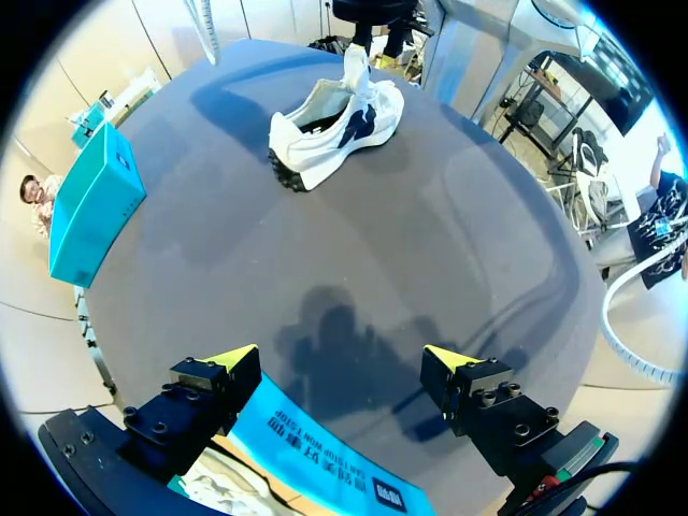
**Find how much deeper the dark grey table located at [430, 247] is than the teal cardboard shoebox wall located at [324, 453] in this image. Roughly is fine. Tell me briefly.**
Something like 5 in.

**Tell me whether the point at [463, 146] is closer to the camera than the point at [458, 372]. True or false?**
false

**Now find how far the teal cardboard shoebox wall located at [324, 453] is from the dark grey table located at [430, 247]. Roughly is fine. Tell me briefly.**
Roughly 12 in.

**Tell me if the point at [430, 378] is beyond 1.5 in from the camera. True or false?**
true

